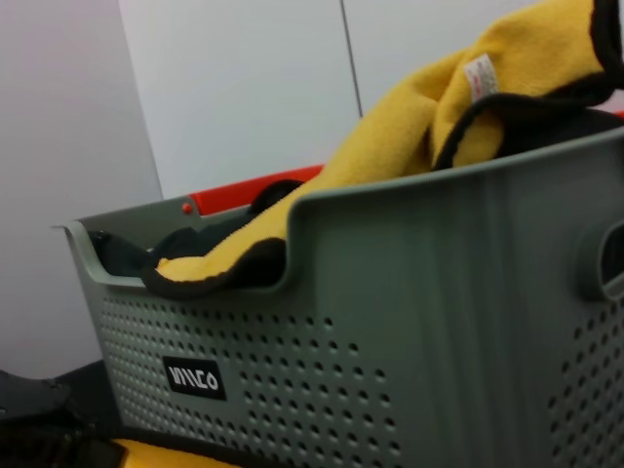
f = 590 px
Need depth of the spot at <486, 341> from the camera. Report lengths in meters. 0.201 meters
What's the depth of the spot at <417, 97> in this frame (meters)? 0.310 meters
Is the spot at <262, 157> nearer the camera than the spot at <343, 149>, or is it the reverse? the spot at <343, 149>
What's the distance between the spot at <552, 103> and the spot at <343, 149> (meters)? 0.101 meters
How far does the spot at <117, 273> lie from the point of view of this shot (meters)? 0.363 meters
